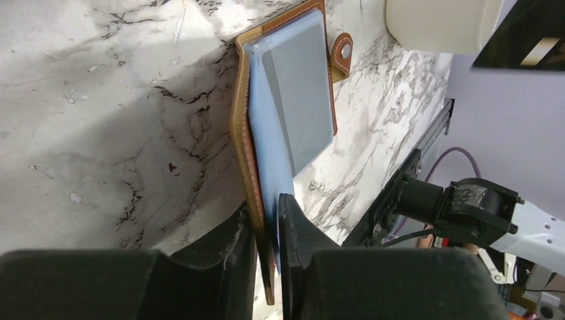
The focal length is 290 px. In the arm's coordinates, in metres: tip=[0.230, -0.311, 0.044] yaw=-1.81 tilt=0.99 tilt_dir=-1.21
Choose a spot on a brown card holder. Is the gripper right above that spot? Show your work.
Brown card holder: at (338, 63)
Spot straight below the gripper: (230, 183)
Error right in the picture ≈ 0.084 m
Error up in the picture ≈ 0.064 m
Picture right, in the arm's axes = (cos(yaw), sin(yaw)) = (cos(-1.81), sin(-1.81)) = (-0.237, -0.972)
Picture up, in the arm's axes = (-sin(yaw), cos(yaw)) = (0.972, -0.237)
Move = error right × picture right + error up × picture up = 0.084 × (-0.237, -0.972) + 0.064 × (0.972, -0.237) = (0.042, -0.097) m
New position = tip + move = (0.230, -0.311) + (0.042, -0.097) = (0.272, -0.408) m
Length of the move = √(0.042² + (-0.097)²) = 0.106 m
Lined up (within 0.02 m)? 0.106 ≥ 0.02, so no
